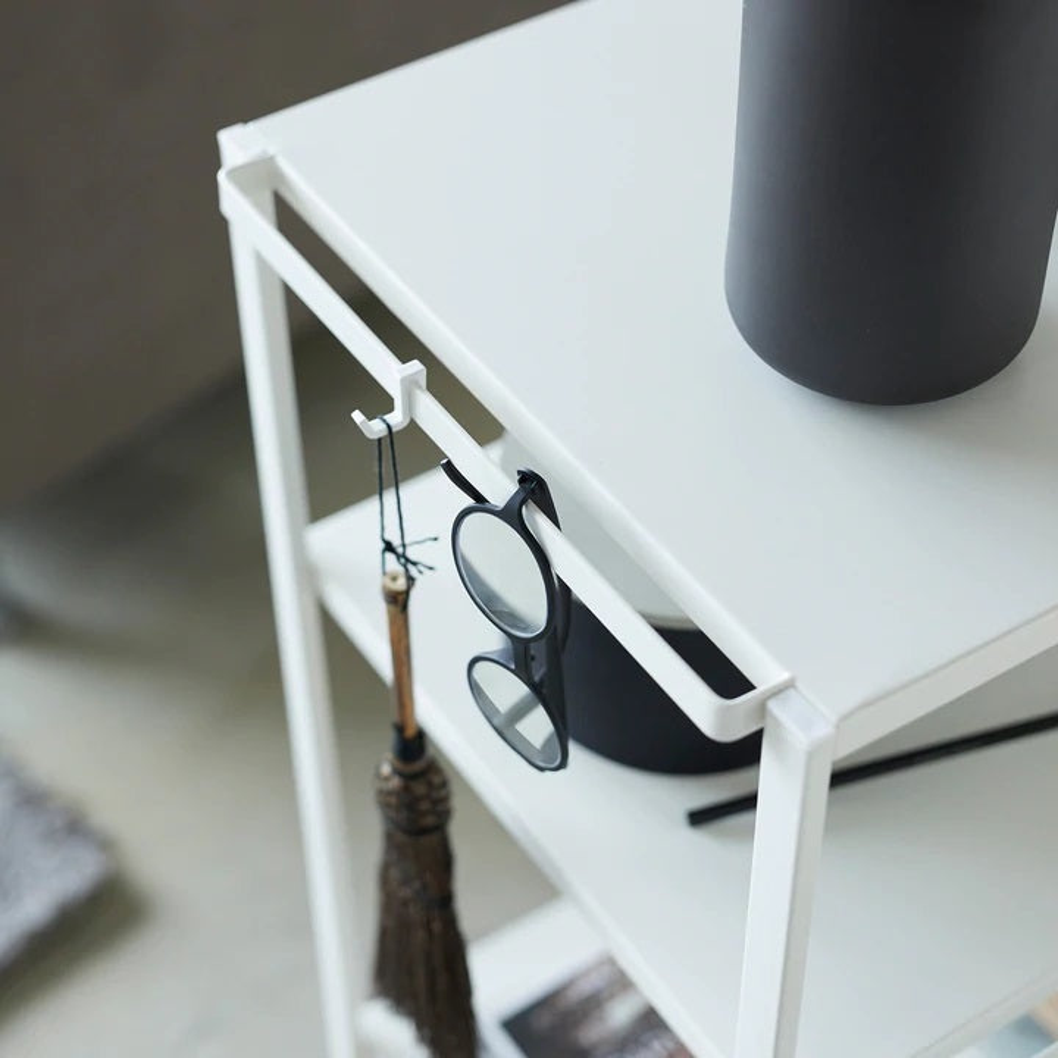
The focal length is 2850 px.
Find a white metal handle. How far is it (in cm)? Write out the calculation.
Location: (482, 466)
Edges: (218, 180), (742, 735)
Apparent size = sqrt((742 - 218)^2 + (735 - 180)^2) = 763 px
Physical size ≈ 29.1 cm
Depth = focal length * physical size / apparent size = 2850 * 29.1 / 763 = 108.7 cm
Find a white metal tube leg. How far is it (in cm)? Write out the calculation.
Location: (301, 637)
Edges: (272, 207), (348, 1054)
Apparent size = sqrt((348 - 272)^2 + (1054 - 207)^2) = 850 px
Physical size ≈ 40.9 cm
Depth = focal length * physical size / apparent size = 2850 * 40.9 / 850 = 137.1 cm
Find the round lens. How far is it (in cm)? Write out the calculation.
Location: (501, 573)
Edges: (468, 515), (537, 634)
Apparent size = sqrt((537 - 468)^2 + (634 - 515)^2) = 138 px
Physical size ≈ 5.3 cm
Depth = focal length * physical size / apparent size = 2850 * 5.3 / 138 = 109.5 cm
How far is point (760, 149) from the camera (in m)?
1.024
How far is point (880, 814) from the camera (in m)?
1.246
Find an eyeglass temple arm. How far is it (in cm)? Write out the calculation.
Location: (551, 516)
Edges: (535, 472), (565, 648)
Apparent size = sqrt((565 - 535)^2 + (648 - 472)^2) = 179 px
Physical size ≈ 6.8 cm
Depth = focal length * physical size / apparent size = 2850 * 6.8 / 179 = 108.3 cm
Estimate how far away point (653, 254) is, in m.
1.144
